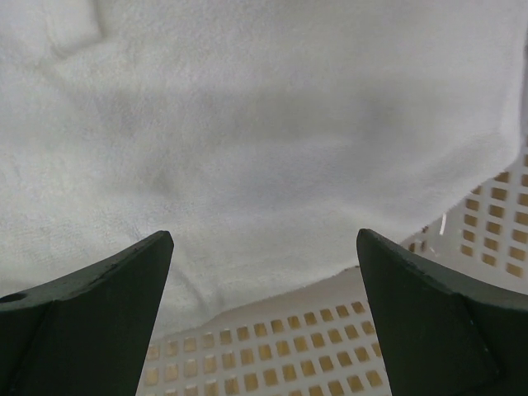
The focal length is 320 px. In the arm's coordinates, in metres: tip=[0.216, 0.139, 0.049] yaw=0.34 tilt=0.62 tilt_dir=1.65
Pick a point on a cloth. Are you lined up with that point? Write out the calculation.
Cloth: at (262, 129)
Spot straight below the gripper: (255, 220)
Error right in the image ~ 0.003 m
Error up in the image ~ 0.048 m
Image right, in the arm's axes = (cos(yaw), sin(yaw)) = (cos(0.34), sin(0.34)) = (0.943, 0.333)
Image up, in the arm's axes = (-sin(yaw), cos(yaw)) = (-0.333, 0.943)
Move = error right * image right + error up * image up = 0.003 * (0.943, 0.333) + 0.048 * (-0.333, 0.943) = (-0.013, 0.046) m
New position = tip + move = (0.216, 0.139) + (-0.013, 0.046) = (0.203, 0.185) m
Distance to move = sqrt((-0.013)**2 + 0.046**2) = 0.048 m
Lined up (within 0.02 m)? 0.048 >= 0.02, so no
